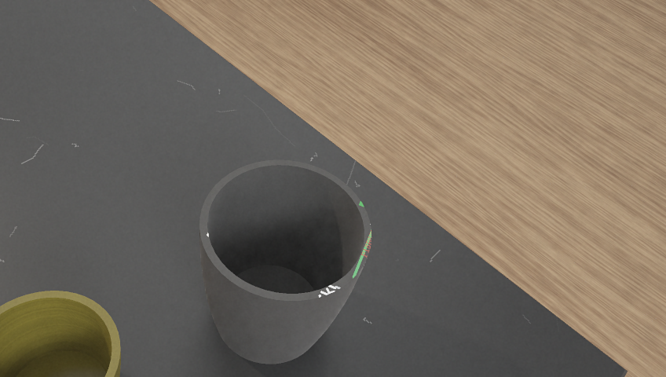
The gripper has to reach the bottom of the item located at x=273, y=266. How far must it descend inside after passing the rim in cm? 7.2
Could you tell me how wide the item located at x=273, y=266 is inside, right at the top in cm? 6.5
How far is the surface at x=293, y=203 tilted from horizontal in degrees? 86
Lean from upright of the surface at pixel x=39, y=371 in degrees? 90
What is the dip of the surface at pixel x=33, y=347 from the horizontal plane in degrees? 82
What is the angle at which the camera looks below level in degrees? 49
